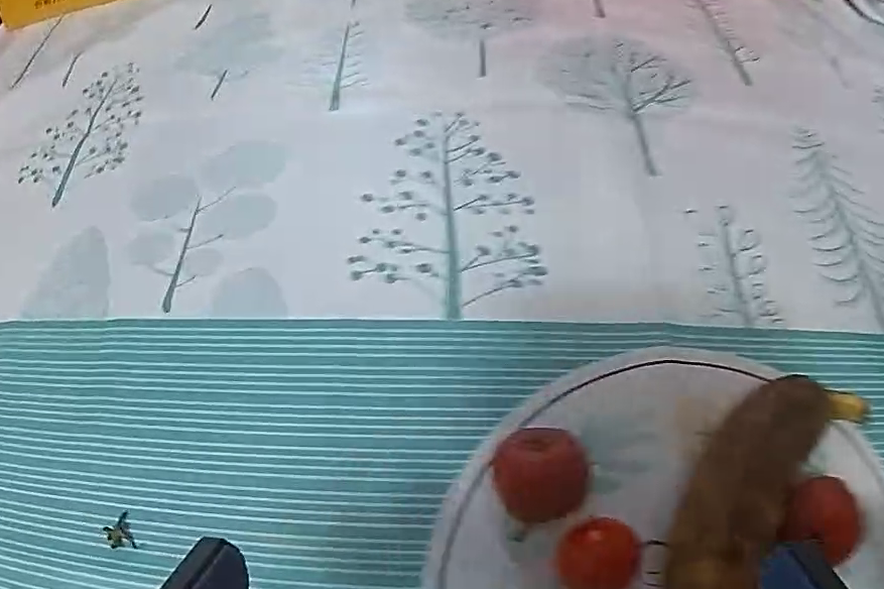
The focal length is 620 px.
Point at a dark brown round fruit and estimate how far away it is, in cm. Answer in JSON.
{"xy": [538, 467], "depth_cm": 19.4}
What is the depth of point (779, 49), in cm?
36.6
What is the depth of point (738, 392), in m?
0.240
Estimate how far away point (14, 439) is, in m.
0.210
